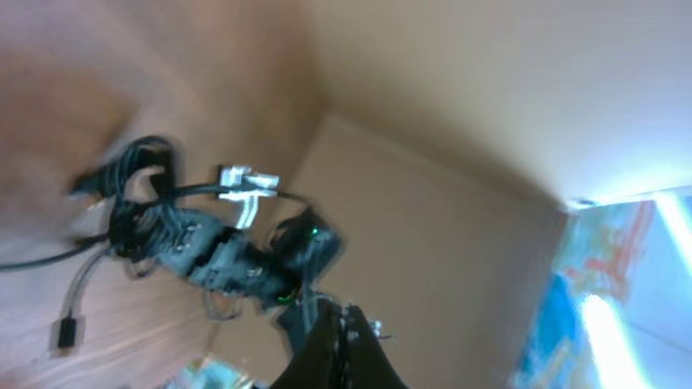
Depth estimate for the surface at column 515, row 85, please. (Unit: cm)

56.0 cm.

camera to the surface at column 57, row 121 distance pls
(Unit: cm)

27.8 cm.

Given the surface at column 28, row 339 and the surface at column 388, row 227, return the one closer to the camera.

The surface at column 28, row 339.

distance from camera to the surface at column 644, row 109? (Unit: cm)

49.2 cm.

